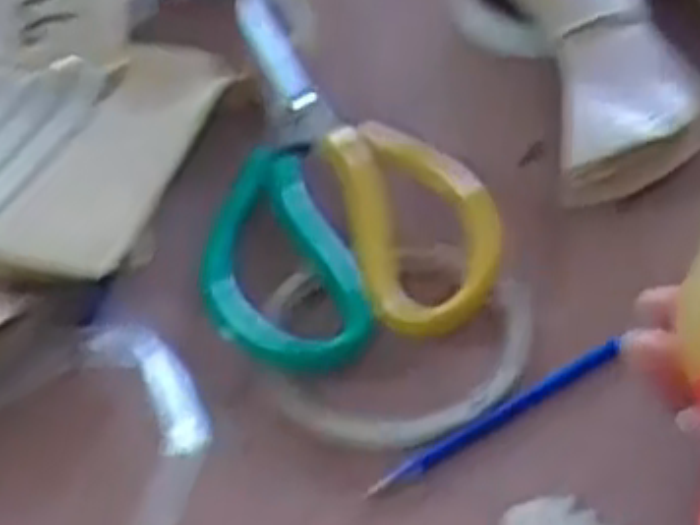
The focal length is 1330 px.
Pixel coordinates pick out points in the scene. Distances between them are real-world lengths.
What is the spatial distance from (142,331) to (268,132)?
4.25 inches

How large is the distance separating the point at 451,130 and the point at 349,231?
7.9cm

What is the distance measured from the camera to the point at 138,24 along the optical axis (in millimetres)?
593

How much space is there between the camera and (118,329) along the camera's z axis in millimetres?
467

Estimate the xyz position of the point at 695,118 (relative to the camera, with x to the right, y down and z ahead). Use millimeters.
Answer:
(131, -55, 496)

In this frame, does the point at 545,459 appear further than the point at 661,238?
No

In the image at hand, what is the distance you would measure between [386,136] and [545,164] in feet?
0.208

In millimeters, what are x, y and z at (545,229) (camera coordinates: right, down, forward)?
(72, -12, 485)

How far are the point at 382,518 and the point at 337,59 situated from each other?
22.3 cm

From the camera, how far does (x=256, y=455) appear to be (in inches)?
17.50

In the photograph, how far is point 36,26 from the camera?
1.929 ft

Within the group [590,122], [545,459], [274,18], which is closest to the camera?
[545,459]

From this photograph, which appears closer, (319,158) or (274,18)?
(319,158)

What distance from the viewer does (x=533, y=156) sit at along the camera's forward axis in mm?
525

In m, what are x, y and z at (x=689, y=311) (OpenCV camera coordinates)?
(0.093, 0.014, 0.358)

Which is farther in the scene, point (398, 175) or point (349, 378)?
point (398, 175)

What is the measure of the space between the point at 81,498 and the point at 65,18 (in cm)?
23.6

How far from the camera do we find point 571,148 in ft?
1.655

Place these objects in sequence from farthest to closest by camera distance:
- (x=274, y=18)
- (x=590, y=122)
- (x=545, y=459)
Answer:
1. (x=274, y=18)
2. (x=590, y=122)
3. (x=545, y=459)

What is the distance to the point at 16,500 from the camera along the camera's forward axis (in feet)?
1.450

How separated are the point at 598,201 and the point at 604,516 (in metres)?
0.133

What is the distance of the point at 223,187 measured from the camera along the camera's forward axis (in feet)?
1.707

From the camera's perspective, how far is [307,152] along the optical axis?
1.698ft
